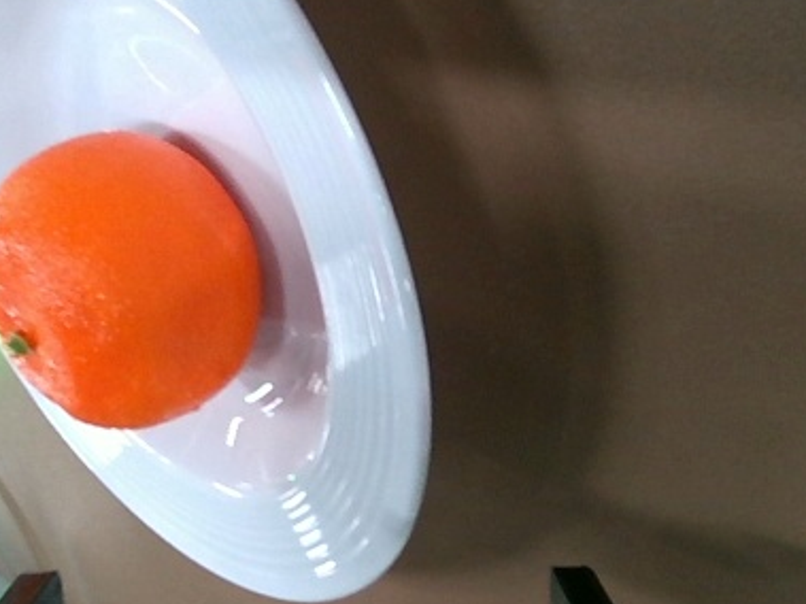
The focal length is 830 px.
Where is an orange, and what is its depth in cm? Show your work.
Pixel: (115, 247)
Edges: (48, 148), (195, 407)
Size in pixels = sqrt((195 - 48)^2 + (407 - 148)^2) = 298 px
Real size: about 7.2 cm
Depth = focal length * real size / size in pixels = 830 * 7.2 / 298 = 20.1 cm
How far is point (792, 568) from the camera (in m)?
0.151
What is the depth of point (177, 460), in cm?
25.4
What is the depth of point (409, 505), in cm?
16.3
